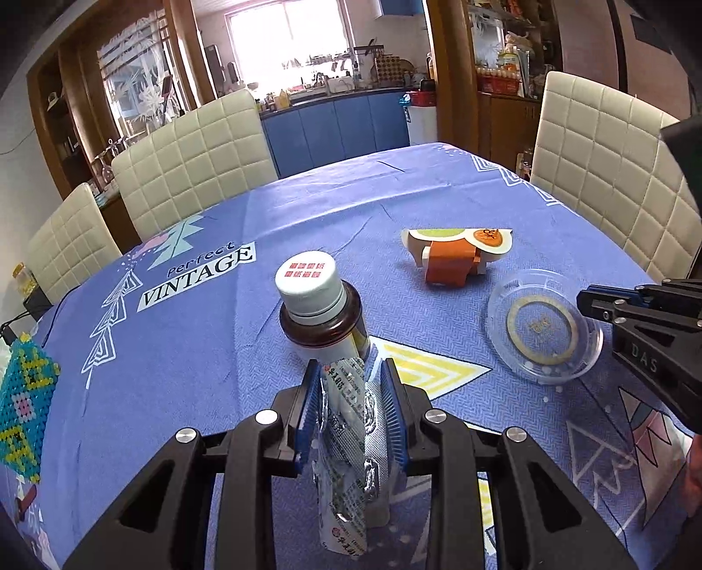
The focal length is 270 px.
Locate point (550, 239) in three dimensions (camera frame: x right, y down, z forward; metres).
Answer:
(0.199, -0.059, 0.210)

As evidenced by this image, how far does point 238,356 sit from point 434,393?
13.6cm

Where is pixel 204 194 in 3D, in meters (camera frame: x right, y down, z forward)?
(-0.351, -0.249, 0.543)

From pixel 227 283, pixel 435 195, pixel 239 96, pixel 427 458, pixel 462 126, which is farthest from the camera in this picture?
pixel 462 126

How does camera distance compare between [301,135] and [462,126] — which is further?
[301,135]

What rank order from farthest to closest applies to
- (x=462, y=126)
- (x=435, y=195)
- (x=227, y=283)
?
(x=462, y=126) > (x=435, y=195) > (x=227, y=283)

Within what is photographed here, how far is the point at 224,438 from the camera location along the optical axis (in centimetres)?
7.0

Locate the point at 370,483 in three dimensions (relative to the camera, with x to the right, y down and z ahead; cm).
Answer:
(0.7, 6.7, 8.0)

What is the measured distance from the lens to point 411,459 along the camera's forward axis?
6.2 cm

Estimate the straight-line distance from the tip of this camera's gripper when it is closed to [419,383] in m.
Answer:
0.05

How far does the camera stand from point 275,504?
0.357 ft

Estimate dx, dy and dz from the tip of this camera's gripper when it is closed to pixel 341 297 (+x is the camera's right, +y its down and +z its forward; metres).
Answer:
(-0.004, -0.035, 0.000)

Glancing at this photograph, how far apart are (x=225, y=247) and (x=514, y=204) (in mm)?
349

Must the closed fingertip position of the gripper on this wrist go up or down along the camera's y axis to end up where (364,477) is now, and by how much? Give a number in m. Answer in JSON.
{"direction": "down", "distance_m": 0.030}

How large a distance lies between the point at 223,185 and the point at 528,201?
0.61m

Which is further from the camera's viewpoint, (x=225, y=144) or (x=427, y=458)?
(x=225, y=144)

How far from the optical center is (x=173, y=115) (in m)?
1.01

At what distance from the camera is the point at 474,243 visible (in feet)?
0.53

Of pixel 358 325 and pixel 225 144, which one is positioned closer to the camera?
pixel 358 325

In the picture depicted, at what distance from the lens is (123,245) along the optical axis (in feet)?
1.90

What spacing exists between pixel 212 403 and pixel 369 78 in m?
3.59

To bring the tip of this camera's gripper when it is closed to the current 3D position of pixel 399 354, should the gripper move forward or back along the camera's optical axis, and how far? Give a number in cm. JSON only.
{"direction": "forward", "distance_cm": 3.4}

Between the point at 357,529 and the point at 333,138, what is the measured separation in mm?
3067

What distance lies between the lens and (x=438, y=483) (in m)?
0.05

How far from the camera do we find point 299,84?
93.66 inches

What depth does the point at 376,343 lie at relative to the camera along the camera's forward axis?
0.17 metres

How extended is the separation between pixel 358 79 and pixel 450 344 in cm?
353.0
